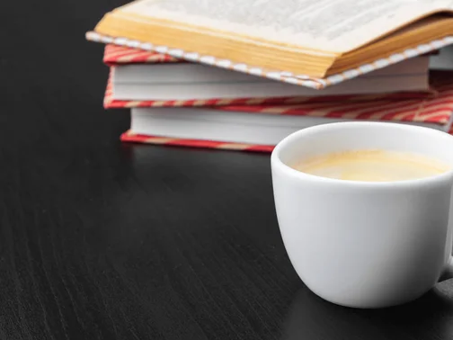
The white coffee cup at (x=381, y=216) lies at a distance from the cup rim at (x=355, y=183) of about 17 millimetres.
Taking depth into account, the milk foam on coffee at (x=373, y=165) and the spot at pixel (x=314, y=226) are 56 millimetres apart.
Seen from the camera, the cup rim lies at a depth of 458 millimetres.
The real-world distance between the spot at pixel (x=33, y=153) and the spot at pixel (x=246, y=22) is approximately 151 millimetres.
Of the spot at pixel (x=33, y=153) and the white coffee cup, the one in front from the camera's view is the white coffee cup.
When the milk foam on coffee and the spot at pixel (x=296, y=98) are compared by distance to the camera, the closer is the milk foam on coffee.
The depth of the spot at pixel (x=314, y=226) is 474 millimetres.
